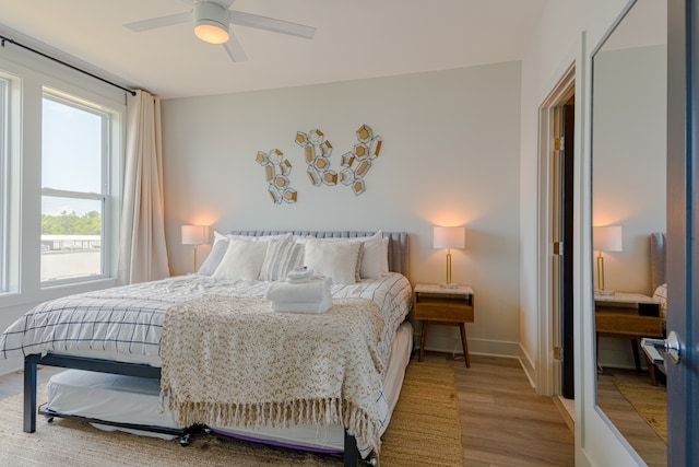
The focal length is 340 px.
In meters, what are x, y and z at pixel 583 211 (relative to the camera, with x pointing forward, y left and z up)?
(1.65, -1.14, 0.11)

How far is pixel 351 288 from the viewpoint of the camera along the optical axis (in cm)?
258

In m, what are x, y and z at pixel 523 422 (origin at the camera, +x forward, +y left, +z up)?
(2.15, -1.11, -1.20)

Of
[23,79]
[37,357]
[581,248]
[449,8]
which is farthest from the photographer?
[23,79]

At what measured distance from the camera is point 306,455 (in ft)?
6.03

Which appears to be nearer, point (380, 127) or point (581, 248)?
point (581, 248)

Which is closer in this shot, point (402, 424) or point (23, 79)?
point (402, 424)

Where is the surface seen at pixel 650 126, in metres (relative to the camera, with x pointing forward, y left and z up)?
(1.10, -0.98, 0.35)

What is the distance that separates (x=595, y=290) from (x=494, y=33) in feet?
7.68

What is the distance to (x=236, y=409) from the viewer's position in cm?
169

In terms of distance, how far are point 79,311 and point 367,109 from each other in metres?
3.05

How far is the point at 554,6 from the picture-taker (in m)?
2.27

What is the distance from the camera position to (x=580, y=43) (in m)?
1.70

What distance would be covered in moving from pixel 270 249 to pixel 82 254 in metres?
2.30

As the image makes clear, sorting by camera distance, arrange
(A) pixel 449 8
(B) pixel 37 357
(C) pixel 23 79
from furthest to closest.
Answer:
1. (C) pixel 23 79
2. (A) pixel 449 8
3. (B) pixel 37 357

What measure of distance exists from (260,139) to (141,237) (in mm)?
1860

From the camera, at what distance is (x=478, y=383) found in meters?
2.73

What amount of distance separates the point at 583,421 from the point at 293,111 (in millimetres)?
3725

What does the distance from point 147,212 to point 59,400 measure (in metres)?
2.47

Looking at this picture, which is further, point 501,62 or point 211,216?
point 211,216

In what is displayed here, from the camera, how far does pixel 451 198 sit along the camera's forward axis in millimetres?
3475

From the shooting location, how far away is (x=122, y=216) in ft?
13.1

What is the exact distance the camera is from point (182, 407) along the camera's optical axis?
69.3 inches
